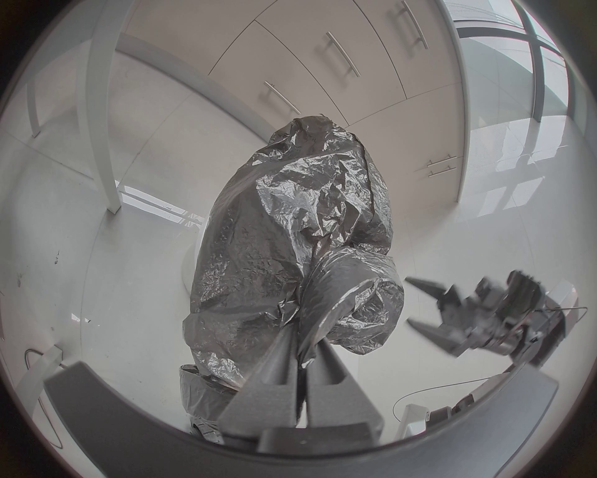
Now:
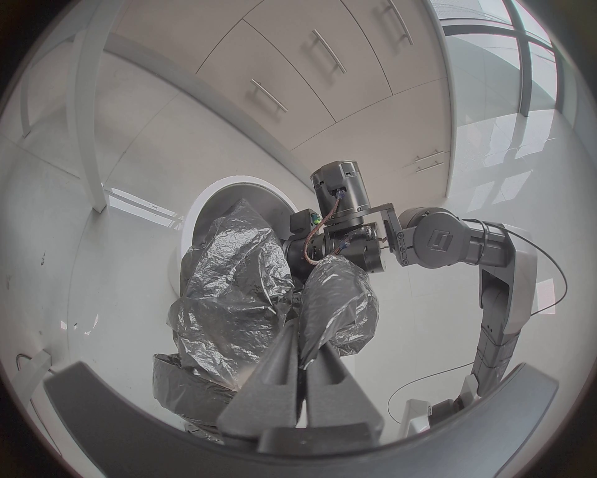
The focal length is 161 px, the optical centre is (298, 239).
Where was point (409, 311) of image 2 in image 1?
[416, 316]
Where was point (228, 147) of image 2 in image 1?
[241, 147]
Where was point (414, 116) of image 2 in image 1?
[427, 120]
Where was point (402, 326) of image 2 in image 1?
[407, 330]
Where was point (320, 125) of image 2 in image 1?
hidden
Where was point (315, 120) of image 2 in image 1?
hidden
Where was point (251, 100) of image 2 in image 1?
[264, 102]
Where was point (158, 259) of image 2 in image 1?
[172, 258]
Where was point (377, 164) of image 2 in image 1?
[389, 167]
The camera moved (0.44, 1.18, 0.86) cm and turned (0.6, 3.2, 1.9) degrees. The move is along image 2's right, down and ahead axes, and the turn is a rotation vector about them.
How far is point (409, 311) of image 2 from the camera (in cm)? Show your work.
In image 1: (416, 316)
Lens distortion: too large to triangulate
Depth ≈ 79.0 cm
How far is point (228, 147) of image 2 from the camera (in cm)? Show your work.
In image 1: (241, 147)
Lens distortion: too large to triangulate
Depth ≈ 51.2 cm
